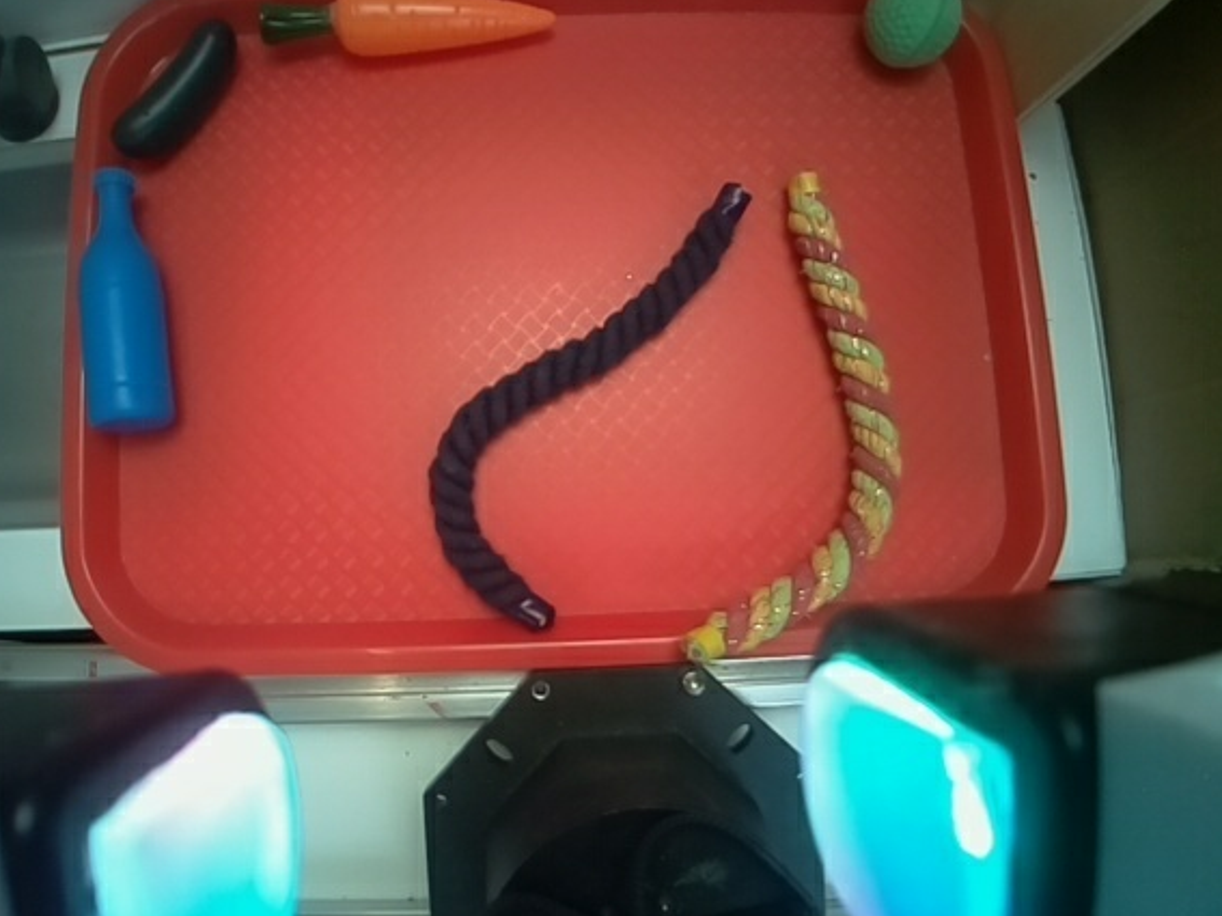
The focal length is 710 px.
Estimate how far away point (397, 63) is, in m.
0.310
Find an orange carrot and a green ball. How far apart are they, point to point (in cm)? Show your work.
Orange carrot: at (429, 22), depth ~ 29.9 cm
Green ball: at (912, 18), depth ~ 29.0 cm
Gap in the image plane ~ 20.8 cm
Depth gap = 29.9 - 29.0 = 0.9 cm
Distance = sqrt(gap in the image plane**2 + depth gap**2) = sqrt(20.8**2 + 0.9**2) = 20.8 cm
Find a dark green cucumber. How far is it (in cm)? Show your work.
Position in the image: (177, 87)
Edges: (128, 158), (235, 37)
Apparent size = sqrt((235 - 128)**2 + (158 - 37)**2) = 162 px
Real size ~ 7.1 cm
Depth = focal length * real size / apparent size = 710 * 7.1 / 162 = 31.1 cm
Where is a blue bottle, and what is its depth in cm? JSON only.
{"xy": [123, 335], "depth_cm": 27.4}
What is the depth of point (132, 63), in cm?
30.1
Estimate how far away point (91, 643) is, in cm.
29.3
